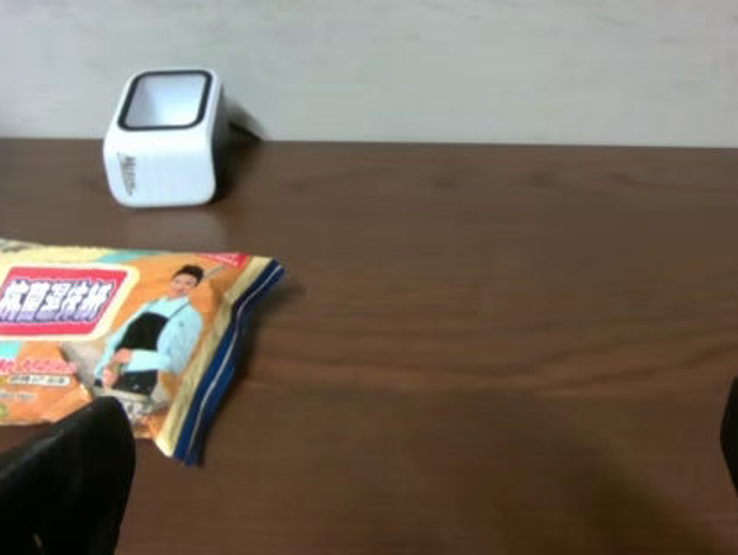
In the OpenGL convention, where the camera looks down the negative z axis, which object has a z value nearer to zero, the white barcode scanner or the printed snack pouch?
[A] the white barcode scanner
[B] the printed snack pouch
[B] the printed snack pouch
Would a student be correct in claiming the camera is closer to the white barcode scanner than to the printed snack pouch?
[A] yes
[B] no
[B] no
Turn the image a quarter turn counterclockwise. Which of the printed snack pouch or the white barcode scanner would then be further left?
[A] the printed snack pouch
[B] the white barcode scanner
[B] the white barcode scanner
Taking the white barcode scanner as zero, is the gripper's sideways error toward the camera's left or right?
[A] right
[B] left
[A] right
